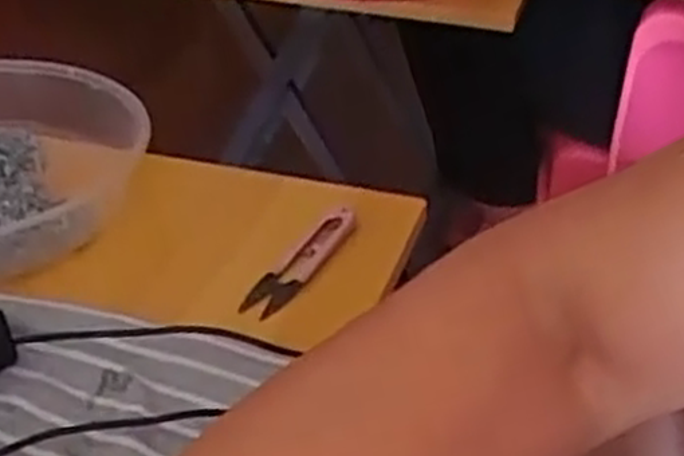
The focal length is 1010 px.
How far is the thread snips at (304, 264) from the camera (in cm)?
57.9
